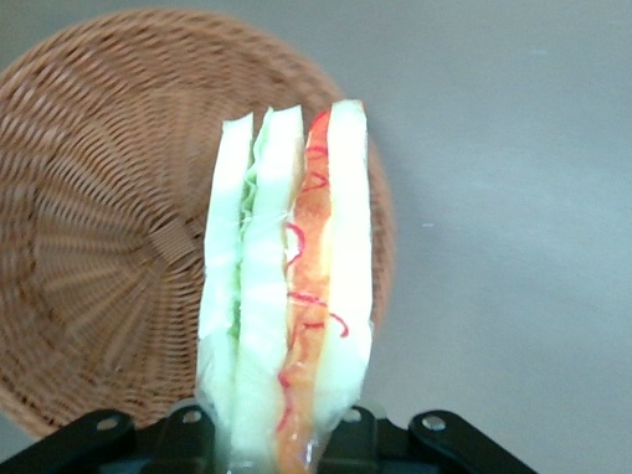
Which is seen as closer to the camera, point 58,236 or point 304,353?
point 304,353

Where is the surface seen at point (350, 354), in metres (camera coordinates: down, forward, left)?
(0.029, 0.119, -0.009)

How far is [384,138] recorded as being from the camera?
33.8cm

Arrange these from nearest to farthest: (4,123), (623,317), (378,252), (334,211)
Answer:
(334,211)
(378,252)
(4,123)
(623,317)

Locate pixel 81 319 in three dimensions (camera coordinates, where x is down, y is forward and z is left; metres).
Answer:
(0.059, 0.348, 0.168)

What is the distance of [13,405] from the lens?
31.1 cm

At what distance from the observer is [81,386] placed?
0.337 m

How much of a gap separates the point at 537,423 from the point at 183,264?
0.902 feet

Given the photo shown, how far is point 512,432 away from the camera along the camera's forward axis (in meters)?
0.346

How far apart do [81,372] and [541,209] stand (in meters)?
0.344

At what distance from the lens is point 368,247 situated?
134 mm

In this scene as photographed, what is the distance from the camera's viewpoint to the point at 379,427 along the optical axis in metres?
0.113

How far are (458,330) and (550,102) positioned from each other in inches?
6.78

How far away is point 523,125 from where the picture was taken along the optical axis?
1.083 ft

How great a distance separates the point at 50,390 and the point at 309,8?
31.8cm

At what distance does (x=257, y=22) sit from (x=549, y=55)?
8.09 inches

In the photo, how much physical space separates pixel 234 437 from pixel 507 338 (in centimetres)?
28.1

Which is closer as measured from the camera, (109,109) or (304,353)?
(304,353)

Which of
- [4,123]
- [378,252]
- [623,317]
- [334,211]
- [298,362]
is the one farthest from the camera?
[623,317]

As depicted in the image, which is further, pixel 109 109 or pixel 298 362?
pixel 109 109

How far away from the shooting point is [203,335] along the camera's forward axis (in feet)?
0.400

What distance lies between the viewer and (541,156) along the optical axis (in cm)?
33.1

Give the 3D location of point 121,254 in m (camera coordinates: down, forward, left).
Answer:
(0.013, 0.340, 0.137)
